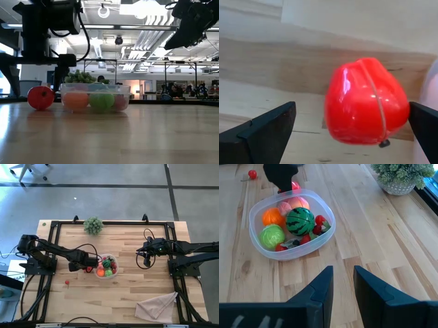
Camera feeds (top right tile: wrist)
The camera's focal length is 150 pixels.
The glossy red plastic toy pepper at [366, 103] sits 9 centimetres from the camera.
In camera coordinates, point [305, 111] has a depth of 14 centimetres.
From the look of it, point [297, 27] is 12 centimetres from the camera.
